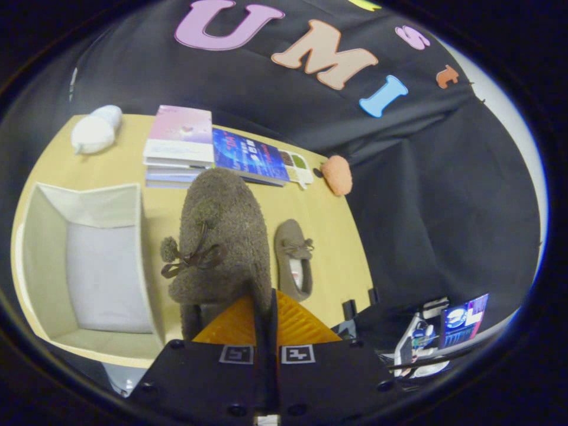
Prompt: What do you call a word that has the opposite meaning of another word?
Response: A word with the opposite meaning is called an antonym.

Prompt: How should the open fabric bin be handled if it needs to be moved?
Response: Hold it gently by a side wall

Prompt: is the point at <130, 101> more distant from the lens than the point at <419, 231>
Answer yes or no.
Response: No.

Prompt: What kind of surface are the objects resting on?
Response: A light wood-coloured tabletop

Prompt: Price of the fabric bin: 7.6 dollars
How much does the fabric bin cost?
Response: The fabric bin costs 7.6 dollars.

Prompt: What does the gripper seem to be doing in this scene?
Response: Picking up a fuzzy shoe

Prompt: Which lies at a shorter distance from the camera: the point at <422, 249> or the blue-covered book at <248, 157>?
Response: The blue-covered book at <248, 157>.

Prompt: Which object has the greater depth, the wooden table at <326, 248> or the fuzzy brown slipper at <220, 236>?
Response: The wooden table.

